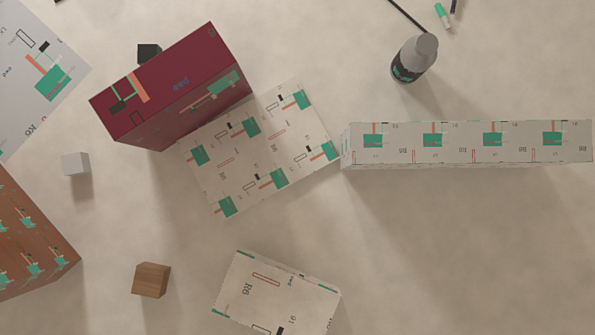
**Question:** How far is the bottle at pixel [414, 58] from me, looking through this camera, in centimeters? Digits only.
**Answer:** 73.1

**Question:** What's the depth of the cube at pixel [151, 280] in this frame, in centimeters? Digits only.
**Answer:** 80.6

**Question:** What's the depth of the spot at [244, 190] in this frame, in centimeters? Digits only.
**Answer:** 84.0

